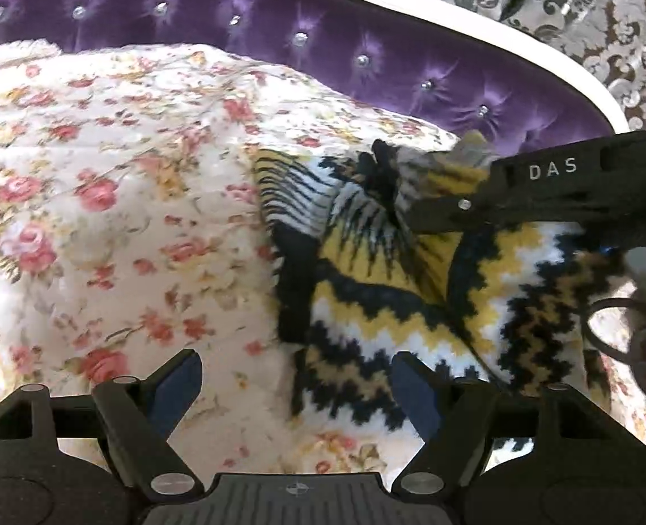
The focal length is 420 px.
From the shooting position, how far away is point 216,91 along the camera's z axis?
0.382 meters

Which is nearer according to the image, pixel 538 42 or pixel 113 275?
pixel 113 275

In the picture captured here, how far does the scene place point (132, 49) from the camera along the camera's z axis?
16.13 inches

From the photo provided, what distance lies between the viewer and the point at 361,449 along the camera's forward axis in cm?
18.2

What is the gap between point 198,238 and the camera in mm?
240

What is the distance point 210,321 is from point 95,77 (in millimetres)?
302

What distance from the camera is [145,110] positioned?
0.324 metres

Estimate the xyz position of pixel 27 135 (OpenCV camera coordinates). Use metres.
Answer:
(-0.214, -0.094, 0.243)

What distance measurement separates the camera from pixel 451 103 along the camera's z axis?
22.32 inches

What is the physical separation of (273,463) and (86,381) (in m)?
0.087

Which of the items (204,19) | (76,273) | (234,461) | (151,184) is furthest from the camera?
(204,19)

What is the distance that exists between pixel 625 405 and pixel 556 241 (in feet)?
0.799

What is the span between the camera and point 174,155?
10.27 inches

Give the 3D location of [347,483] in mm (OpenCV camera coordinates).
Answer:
(4, 36, 62)

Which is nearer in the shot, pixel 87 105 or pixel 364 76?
pixel 87 105

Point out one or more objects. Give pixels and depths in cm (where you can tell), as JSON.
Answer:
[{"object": "floral bedspread", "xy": [73, 224], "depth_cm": 19.3}, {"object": "knit garment", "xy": [386, 304]}]

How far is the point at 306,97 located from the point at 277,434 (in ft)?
1.291

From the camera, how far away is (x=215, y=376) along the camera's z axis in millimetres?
184
